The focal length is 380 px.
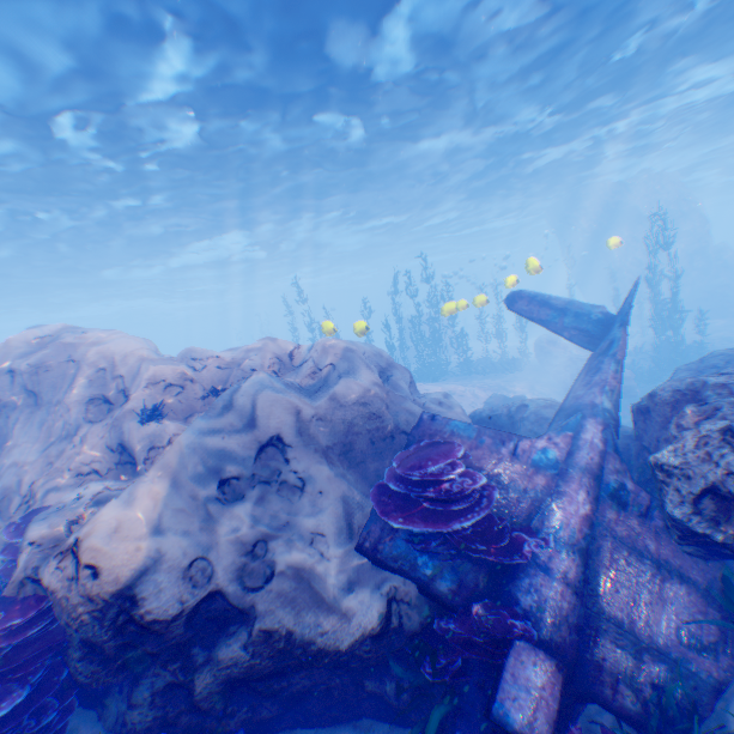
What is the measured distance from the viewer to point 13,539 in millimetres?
5814

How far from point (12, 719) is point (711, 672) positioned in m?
8.02

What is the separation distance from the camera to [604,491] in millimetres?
5577

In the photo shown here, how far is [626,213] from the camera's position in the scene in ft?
108

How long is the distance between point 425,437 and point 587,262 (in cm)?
4049

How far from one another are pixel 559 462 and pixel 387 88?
48.2 feet

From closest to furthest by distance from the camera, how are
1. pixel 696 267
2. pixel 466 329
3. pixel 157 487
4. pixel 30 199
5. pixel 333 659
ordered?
pixel 333 659 → pixel 157 487 → pixel 30 199 → pixel 696 267 → pixel 466 329

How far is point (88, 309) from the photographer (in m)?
50.8

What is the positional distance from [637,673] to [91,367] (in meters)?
10.8

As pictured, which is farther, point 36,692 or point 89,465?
point 89,465

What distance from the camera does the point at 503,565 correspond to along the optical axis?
5097 millimetres

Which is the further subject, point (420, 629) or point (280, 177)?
point (280, 177)

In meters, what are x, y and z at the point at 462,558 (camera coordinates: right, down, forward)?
(1.31, 2.63, 5.21)

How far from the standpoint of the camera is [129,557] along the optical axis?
15.0 ft

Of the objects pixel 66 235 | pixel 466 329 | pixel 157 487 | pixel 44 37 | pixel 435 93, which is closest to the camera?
pixel 157 487

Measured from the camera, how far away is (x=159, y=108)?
519 inches

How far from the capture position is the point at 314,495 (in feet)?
19.5

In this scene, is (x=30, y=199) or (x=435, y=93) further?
(x=30, y=199)

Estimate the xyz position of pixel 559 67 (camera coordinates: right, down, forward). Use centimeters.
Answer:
(745, -1155, 1506)

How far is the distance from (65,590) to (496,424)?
9021 mm

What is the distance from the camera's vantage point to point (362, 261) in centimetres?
5151

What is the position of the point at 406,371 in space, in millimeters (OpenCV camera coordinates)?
(1003, 132, 9723)

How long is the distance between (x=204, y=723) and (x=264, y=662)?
1223 mm
